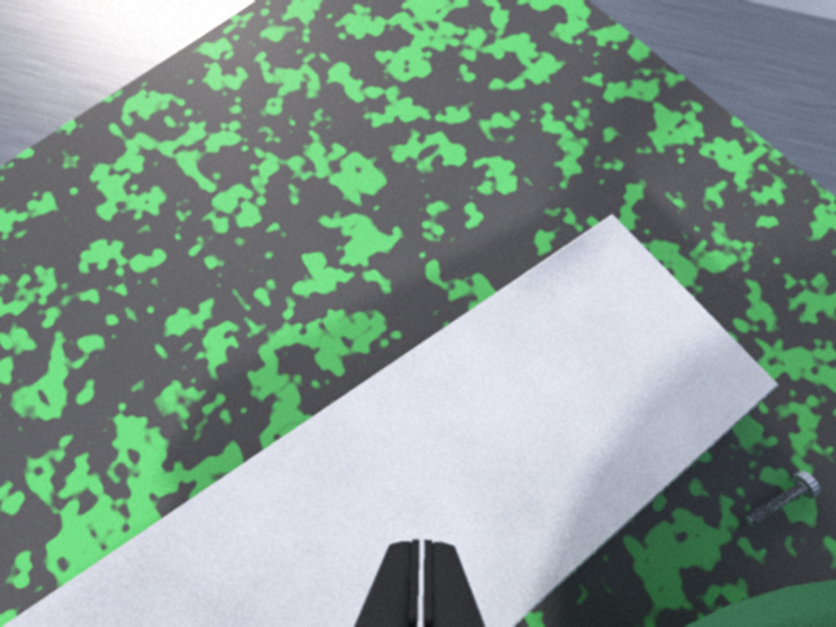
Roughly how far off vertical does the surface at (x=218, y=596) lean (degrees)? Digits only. 81
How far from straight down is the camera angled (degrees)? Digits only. 20
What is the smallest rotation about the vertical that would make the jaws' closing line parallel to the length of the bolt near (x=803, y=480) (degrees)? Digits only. 30
